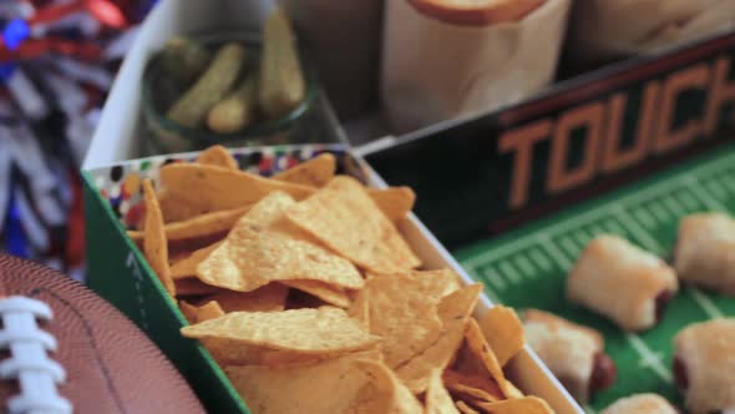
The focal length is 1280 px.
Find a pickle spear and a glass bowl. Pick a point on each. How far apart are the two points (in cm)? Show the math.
Pickle spear: pixel (279, 67), depth ≈ 51.8 cm
Glass bowl: pixel (204, 137), depth ≈ 50.6 cm
Offset in the image plane ≈ 4.1 cm
Depth offset = 51.8 - 50.6 = 1.2 cm
Straight-line distance = sqrt(offset in the image plane^2 + depth offset^2) = sqrt(4.1^2 + 1.2^2) = 4.3 cm
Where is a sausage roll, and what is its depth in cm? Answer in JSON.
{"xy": [622, 282], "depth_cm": 51.2}
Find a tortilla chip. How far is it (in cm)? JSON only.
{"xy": [288, 329], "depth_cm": 40.9}
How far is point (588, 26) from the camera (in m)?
0.55
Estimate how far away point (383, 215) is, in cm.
47.2
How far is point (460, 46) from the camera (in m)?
0.51
